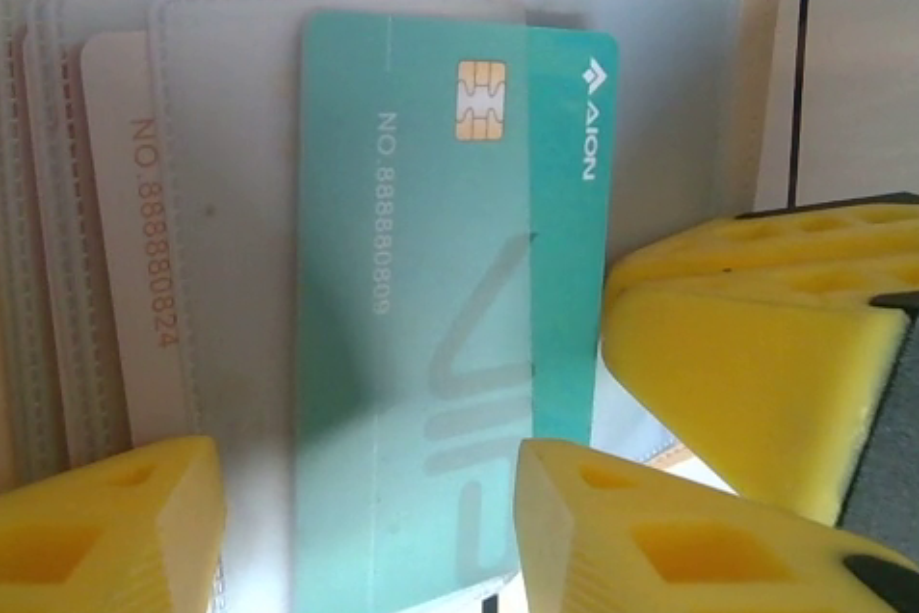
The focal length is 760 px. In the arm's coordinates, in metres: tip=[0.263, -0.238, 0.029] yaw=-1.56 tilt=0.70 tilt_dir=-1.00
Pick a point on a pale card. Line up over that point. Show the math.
Pale card: at (122, 278)
Going straight down, the gripper lands at: (330, 450)
Gap right in the picture ≈ -0.025 m
Gap up in the picture ≈ 0.025 m
Picture right, in the arm's axes = (cos(yaw), sin(yaw)) = (cos(-1.56), sin(-1.56)) = (0.011, -1.000)
Picture up, in the arm's axes = (-sin(yaw), cos(yaw)) = (1.000, 0.011)
Move = gap right × picture right + gap up × picture up = -0.025 × (0.011, -1.000) + 0.025 × (1.000, 0.011) = (0.025, 0.025) m
Goal = tip + move = (0.263, -0.238) + (0.025, 0.025) = (0.288, -0.213) m
Distance to move = √(0.025² + 0.025²) = 0.035 m
Lined up before moving (within 0.02 m)? 0.035 ≥ 0.02, so no
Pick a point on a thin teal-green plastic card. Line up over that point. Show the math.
Thin teal-green plastic card: at (415, 307)
Going straight down, the gripper lands at: (330, 450)
Gap right in the picture ≈ 0.012 m
Gap up in the picture ≈ 0.018 m
Picture right, in the arm's axes = (cos(yaw), sin(yaw)) = (cos(-1.56), sin(-1.56)) = (0.011, -1.000)
Picture up, in the arm's axes = (-sin(yaw), cos(yaw)) = (1.000, 0.011)
Move = gap right × picture right + gap up × picture up = 0.012 × (0.011, -1.000) + 0.018 × (1.000, 0.011) = (0.018, -0.012) m
Goal = tip + move = (0.263, -0.238) + (0.018, -0.012) = (0.281, -0.250) m
Distance to move = √(0.018² + (-0.012)²) = 0.022 m
Lined up before moving (within 0.02 m)? 0.022 ≥ 0.02, so no
